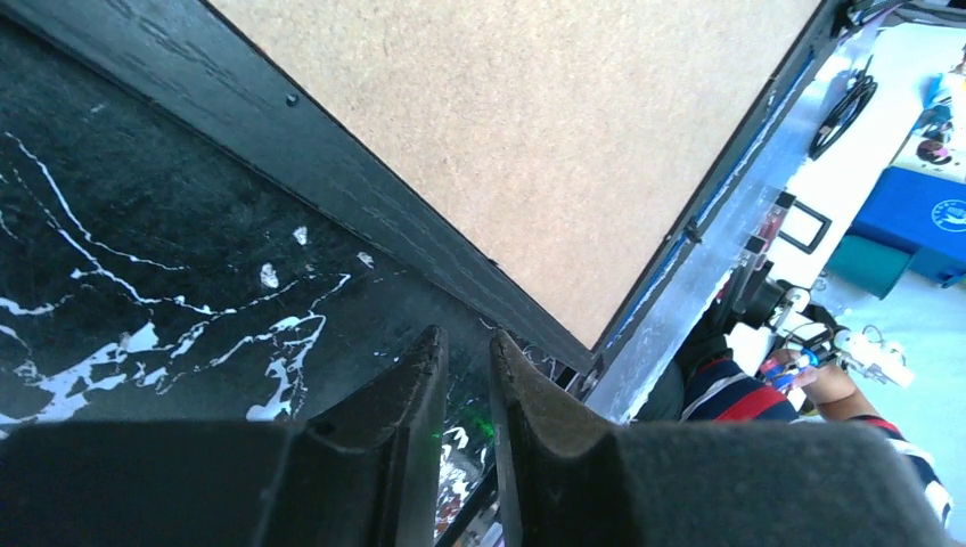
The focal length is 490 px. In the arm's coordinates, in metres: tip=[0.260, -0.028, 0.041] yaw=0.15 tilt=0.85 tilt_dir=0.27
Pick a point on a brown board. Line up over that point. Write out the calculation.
Brown board: pixel (548, 111)
Spot straight below the gripper: (412, 298)
Offset right in the picture ≈ 0.054 m
Offset up in the picture ≈ 0.048 m
Picture right, in the arm's axes = (cos(yaw), sin(yaw)) = (cos(0.15), sin(0.15)) = (0.989, 0.149)
Picture up, in the arm's axes = (-sin(yaw), cos(yaw)) = (-0.149, 0.989)
Move = offset right × picture right + offset up × picture up = 0.054 × (0.989, 0.149) + 0.048 × (-0.149, 0.989) = (0.046, 0.056) m
Target = tip + move = (0.260, -0.028) + (0.046, 0.056) = (0.306, 0.028) m
Distance to move = √(0.046² + 0.056²) = 0.072 m
Already lined up (within 0.02 m)? 0.072 ≥ 0.02, so no
